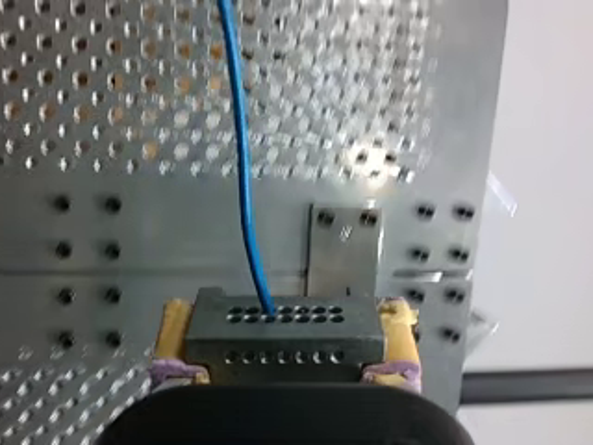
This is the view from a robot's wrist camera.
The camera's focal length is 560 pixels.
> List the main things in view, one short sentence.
A blue cable, a dark grey block with rows of holes, gripper fingers with tan and purple parts, a perforated metal surface and a small metal plate are in view.
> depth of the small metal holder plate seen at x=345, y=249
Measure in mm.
391
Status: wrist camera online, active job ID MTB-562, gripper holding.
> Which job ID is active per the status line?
The active job ID is MTB-562.
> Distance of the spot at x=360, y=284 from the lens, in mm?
399
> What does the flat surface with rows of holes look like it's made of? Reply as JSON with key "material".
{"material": "metal"}
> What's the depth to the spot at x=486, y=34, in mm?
387
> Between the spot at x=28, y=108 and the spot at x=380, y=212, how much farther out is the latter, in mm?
56
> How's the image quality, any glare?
Slightly soft, with bright glare on the metal
